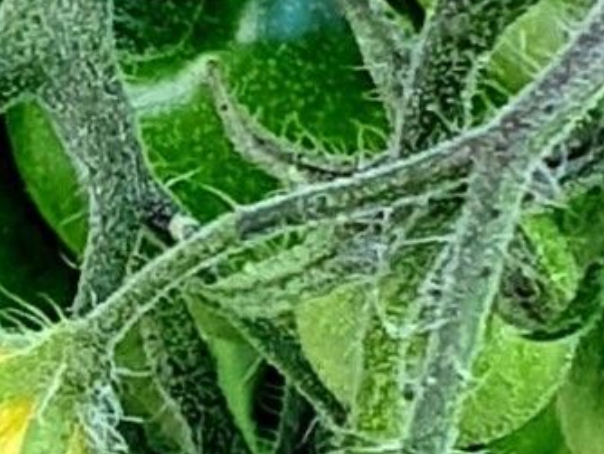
Planning a pinch grasp on the green tomato fruit near 500,357: how wide is it? Use mm.
Maybe 17 mm.
